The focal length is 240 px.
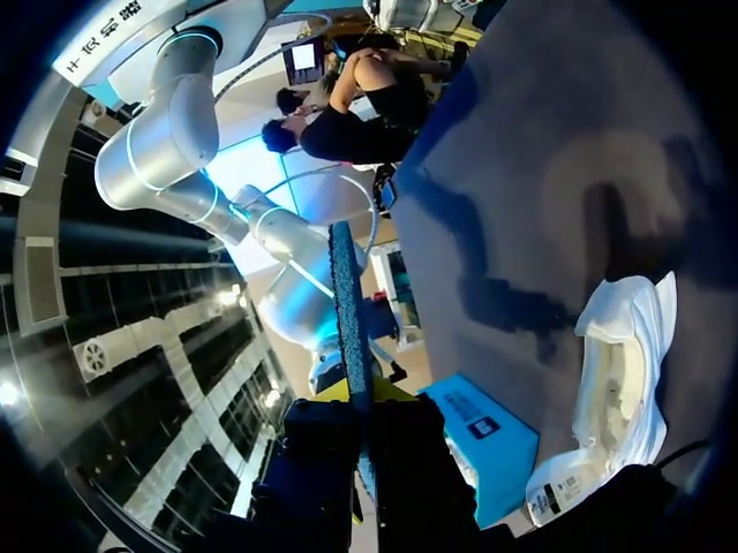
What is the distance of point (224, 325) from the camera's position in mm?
5828

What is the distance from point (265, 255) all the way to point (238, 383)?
5431 millimetres

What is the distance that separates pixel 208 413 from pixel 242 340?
8.974 ft

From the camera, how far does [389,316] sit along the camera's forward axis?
1.743 m

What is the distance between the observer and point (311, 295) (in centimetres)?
34.1

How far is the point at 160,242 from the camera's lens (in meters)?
4.164

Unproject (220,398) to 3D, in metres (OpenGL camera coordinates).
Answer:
(-3.490, -2.779, -4.600)

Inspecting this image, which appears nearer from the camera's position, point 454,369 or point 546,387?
point 546,387

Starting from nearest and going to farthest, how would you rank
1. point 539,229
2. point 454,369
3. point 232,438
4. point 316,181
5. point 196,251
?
point 539,229 < point 454,369 < point 316,181 < point 232,438 < point 196,251

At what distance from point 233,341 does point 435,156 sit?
7.059 metres

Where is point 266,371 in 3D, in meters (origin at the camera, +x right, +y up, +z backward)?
(-3.202, -2.876, -7.008)

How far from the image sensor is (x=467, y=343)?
1.855 feet

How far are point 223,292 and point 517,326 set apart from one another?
7.334 meters

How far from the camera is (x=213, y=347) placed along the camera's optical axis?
5116 millimetres

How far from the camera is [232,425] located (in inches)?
179.07

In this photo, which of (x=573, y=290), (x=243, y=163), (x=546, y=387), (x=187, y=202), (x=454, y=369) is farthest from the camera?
(x=243, y=163)

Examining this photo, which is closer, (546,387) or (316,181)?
(546,387)

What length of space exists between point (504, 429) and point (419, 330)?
5.101ft

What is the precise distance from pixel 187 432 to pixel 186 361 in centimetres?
157.7

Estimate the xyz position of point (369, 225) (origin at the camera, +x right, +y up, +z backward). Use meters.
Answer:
(0.025, 0.495, -2.090)

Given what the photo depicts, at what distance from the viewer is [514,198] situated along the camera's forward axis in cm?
28.4

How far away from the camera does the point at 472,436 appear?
0.383 m

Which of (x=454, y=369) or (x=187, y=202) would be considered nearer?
(x=187, y=202)
